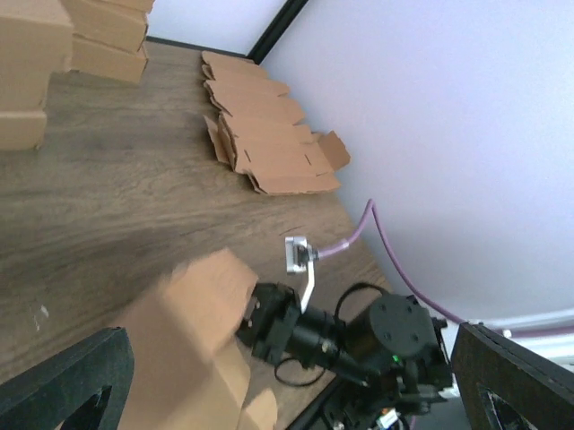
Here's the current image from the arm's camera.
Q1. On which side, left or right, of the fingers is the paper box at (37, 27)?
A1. Left, judging by the image.

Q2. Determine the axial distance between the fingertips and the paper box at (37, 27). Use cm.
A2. 28.0 centimetres forward.

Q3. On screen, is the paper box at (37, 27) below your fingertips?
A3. No.

